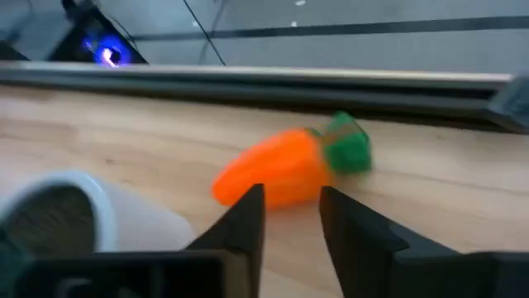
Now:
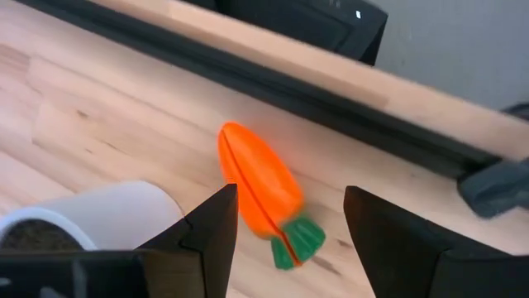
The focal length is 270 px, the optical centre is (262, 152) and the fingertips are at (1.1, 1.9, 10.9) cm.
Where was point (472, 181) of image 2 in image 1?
[502, 97]
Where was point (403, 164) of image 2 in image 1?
[427, 129]
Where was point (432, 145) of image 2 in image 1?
[442, 92]
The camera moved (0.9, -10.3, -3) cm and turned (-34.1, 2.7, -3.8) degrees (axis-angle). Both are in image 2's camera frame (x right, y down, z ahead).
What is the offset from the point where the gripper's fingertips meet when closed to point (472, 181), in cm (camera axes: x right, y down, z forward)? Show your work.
Same point in image 1: (502, 97)
Lens distortion: small
With the camera's turn undone = (502, 97) rotated by (34.1, -2.7, 3.8) degrees = (569, -89)
Disparity in y = -89 − 181 = -270 px
Pixels from centre = -89 − 152 = -241 px
Depth = (focal length × move down − pixels from centre × move ahead) ÷ disparity = (270 × (-10.3) − (-241) × (-3)) ÷ (-270) = (-2781 − 723) ÷ (-270) = -3504 ÷ (-270) = 13.0 cm
Right of the camera ≈ 10.3 cm
Down from the camera ≈ 1.4 cm
From the fingertips = (right, down, depth) − fingertips = (10.3, 1.4, 13.0) − (1.1, 1.9, 10.9) = (9.2, -0.5, 2.1) cm
If I closed now, would that point be between the fingertips? no
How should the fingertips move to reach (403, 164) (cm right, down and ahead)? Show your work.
Same point in image 1: (427, 129)
Lens distortion: small
With the camera's turn undone = (427, 129) rotated by (34.1, -2.7, 3.8) degrees = (457, -47)
Disparity in y = -47 − 164 = -211 px
Pixels from centre = -47 − 152 = -199 px
Depth = (focal length × move down − pixels from centre × move ahead) ÷ disparity = (270 × (-10.3) − (-199) × (-3)) ÷ (-211) = (-2781 − 597) ÷ (-211) = -3378 ÷ (-211) = 16.0 cm
Right of the camera = (x − centre x) × depth ÷ focal length = (403 − 262) × 16.0 ÷ 270 = 8.4 cm
Down from the camera = (y − centre y) × depth ÷ focal length = (164 − 152) × 16.0 ÷ 270 = 0.7 cm
From the fingertips = (right, down, depth) − fingertips = (8.4, 0.7, 16.0) − (1.1, 1.9, 10.9) = (7.3, -1.2, 5.1) cm
If I closed now, would that point be between the fingertips? no
